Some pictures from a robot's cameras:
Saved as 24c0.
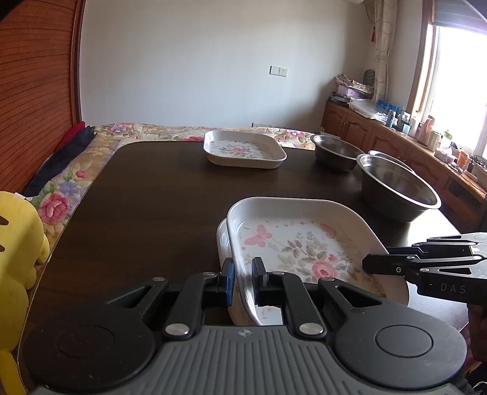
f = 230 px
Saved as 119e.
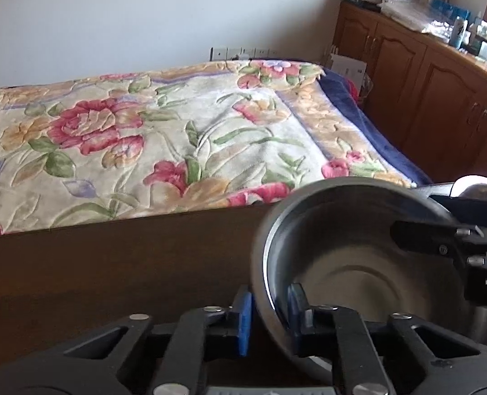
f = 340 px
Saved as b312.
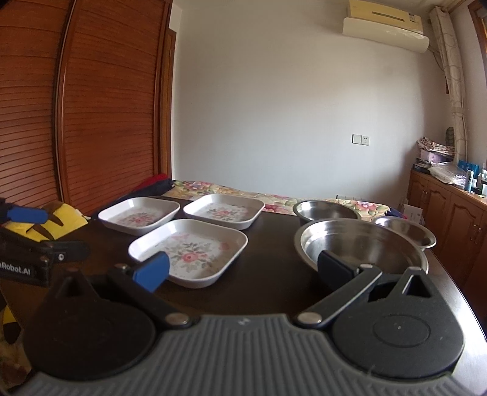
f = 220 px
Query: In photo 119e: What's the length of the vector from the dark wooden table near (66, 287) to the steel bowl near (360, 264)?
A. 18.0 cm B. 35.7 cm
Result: A
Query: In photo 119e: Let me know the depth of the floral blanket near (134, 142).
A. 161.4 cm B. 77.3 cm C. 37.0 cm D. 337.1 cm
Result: B
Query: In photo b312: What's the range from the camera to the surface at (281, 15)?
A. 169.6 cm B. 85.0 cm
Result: A
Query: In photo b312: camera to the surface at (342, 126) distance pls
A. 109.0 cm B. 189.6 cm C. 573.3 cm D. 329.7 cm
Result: B
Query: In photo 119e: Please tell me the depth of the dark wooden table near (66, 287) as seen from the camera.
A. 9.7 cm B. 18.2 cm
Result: B
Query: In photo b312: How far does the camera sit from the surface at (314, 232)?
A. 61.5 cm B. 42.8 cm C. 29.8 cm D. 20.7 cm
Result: C
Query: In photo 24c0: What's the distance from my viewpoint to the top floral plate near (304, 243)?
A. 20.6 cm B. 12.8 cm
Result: A
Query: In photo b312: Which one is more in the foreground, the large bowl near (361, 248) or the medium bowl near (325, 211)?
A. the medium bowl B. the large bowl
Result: B
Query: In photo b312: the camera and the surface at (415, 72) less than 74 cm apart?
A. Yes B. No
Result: B
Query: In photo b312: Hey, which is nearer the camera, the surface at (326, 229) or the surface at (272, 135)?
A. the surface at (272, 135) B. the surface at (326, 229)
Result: B
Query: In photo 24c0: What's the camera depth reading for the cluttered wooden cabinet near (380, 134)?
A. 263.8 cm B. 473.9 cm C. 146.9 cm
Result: C
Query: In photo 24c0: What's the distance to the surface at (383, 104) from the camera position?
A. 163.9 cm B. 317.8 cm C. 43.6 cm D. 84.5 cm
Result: A
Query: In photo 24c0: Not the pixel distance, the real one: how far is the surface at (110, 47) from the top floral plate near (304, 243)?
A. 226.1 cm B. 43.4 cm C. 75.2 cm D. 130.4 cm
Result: A
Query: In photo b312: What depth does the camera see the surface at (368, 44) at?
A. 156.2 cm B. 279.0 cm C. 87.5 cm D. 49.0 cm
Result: A
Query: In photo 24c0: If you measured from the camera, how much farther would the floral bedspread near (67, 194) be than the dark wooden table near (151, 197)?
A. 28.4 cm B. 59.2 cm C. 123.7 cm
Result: A
